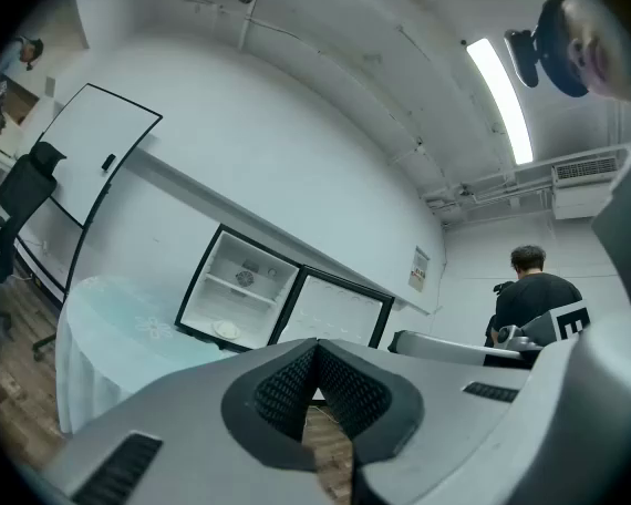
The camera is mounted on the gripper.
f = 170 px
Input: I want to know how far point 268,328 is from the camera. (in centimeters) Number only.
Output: 73.4
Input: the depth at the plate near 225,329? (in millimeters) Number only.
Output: 655
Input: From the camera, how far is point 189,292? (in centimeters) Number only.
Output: 57.4
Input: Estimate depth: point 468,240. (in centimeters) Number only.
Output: 220.2
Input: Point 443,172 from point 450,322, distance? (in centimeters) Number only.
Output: 217.0
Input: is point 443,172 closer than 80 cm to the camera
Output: no
